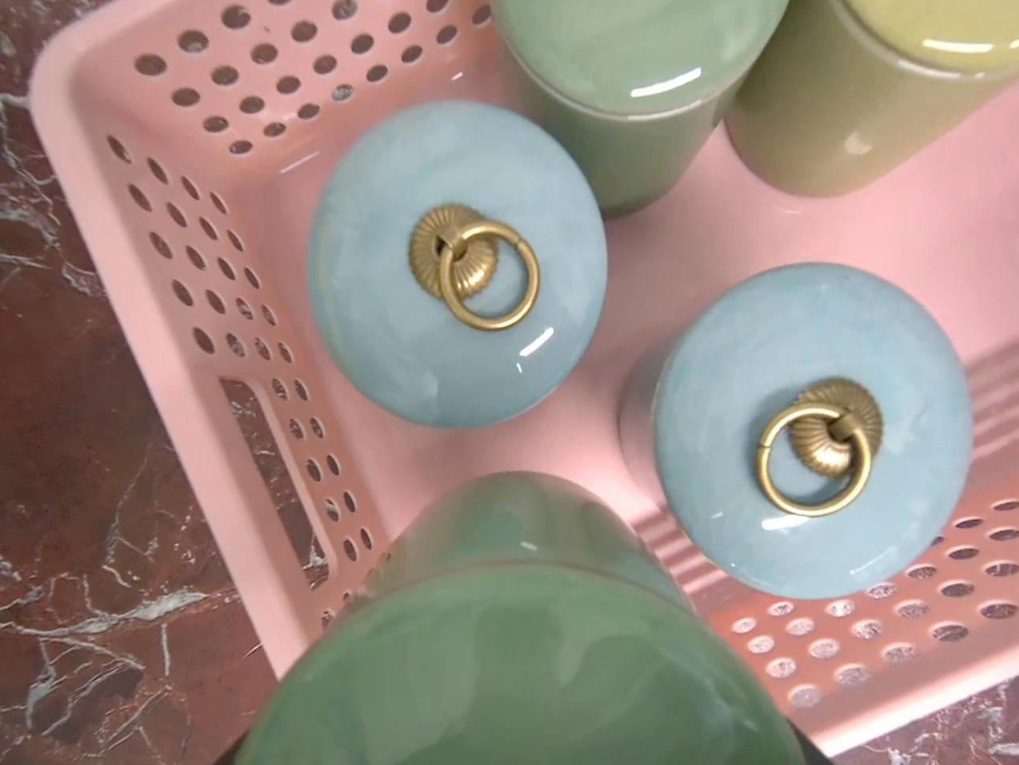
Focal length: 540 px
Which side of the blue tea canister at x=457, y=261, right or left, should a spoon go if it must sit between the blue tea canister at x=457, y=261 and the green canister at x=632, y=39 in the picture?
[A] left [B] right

[B] right

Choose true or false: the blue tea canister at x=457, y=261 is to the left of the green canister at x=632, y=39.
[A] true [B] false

[A] true

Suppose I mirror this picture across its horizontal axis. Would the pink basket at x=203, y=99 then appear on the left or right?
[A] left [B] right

[A] left

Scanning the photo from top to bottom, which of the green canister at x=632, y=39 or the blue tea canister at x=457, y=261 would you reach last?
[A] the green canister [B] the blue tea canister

[B] the blue tea canister

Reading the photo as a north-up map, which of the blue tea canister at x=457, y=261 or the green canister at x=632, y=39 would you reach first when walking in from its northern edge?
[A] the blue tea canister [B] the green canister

[B] the green canister

